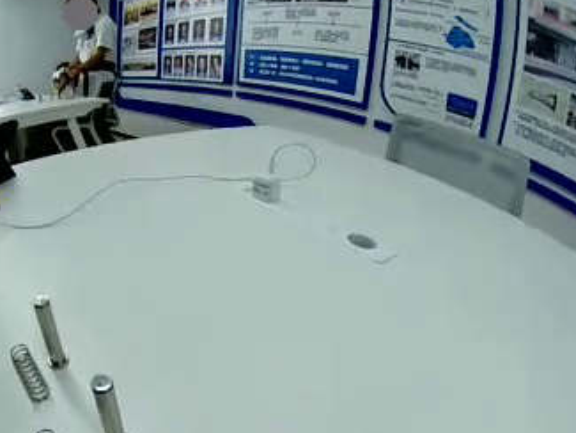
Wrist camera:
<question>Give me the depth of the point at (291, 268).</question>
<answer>About 39.6 cm from the camera.</answer>
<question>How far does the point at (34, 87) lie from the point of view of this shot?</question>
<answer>Close to 357.1 cm.</answer>
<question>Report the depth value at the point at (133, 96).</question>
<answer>It's 405.7 cm away.</answer>
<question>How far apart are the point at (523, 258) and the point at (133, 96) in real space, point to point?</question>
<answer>About 438.2 cm apart.</answer>
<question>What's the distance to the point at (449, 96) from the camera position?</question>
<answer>About 193.2 cm.</answer>
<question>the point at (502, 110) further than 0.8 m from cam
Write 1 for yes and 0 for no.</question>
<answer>1</answer>
